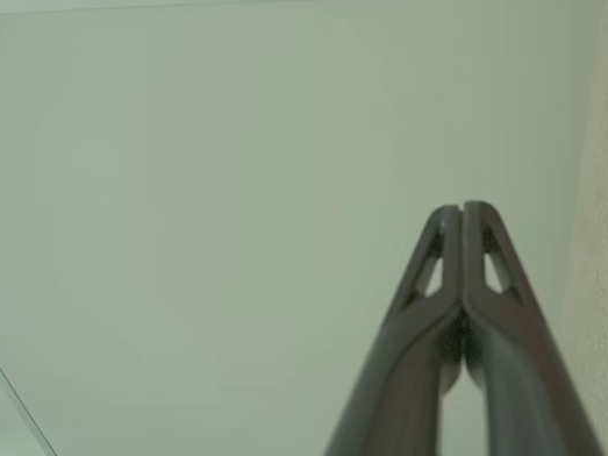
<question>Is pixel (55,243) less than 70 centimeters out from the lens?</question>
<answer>No</answer>
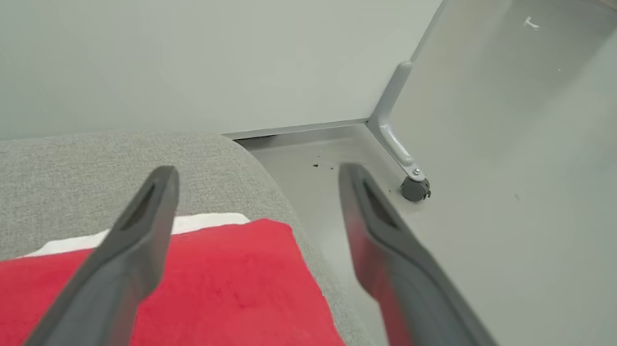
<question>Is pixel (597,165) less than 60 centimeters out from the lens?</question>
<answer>No</answer>
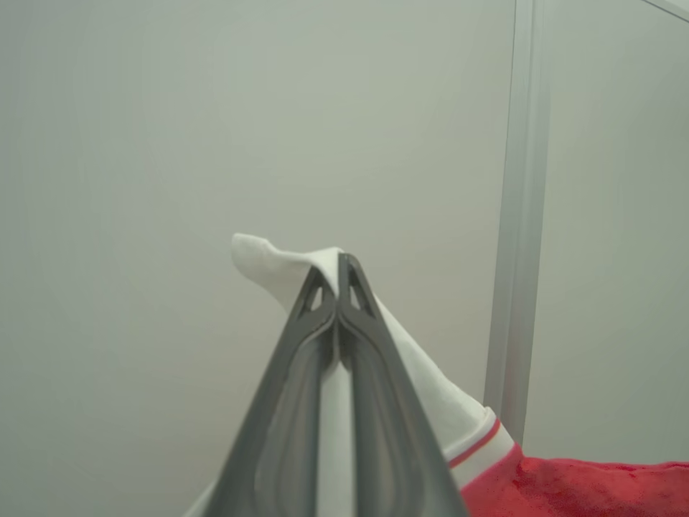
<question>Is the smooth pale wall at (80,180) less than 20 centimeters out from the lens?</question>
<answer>No</answer>
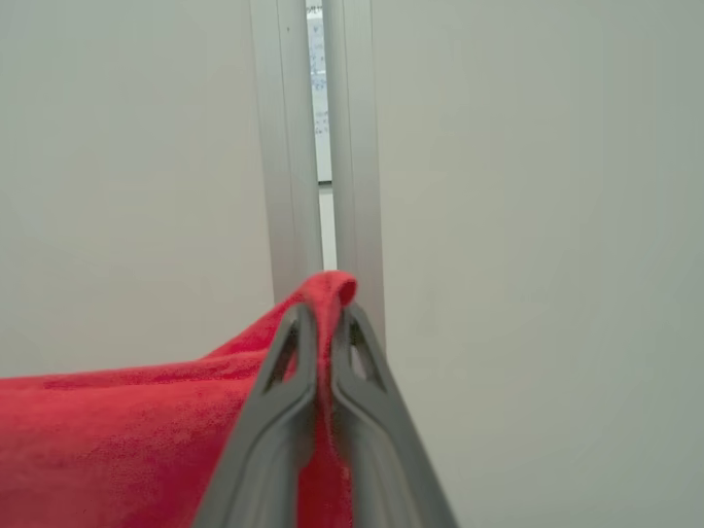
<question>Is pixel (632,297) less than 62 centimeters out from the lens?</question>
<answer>Yes</answer>
